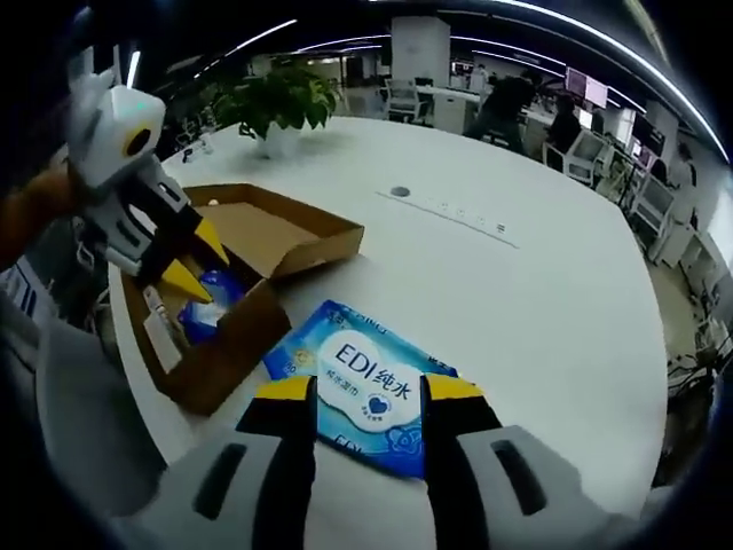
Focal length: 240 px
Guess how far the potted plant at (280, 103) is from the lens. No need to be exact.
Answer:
513 millimetres.
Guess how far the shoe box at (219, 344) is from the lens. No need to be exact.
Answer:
181 millimetres.
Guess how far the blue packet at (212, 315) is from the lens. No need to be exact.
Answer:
238 millimetres.
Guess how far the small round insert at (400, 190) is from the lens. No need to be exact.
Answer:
478 millimetres.
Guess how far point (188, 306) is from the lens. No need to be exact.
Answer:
222 millimetres.
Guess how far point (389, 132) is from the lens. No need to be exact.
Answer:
806 millimetres.
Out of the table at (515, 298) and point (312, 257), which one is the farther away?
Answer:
The table at (515, 298).
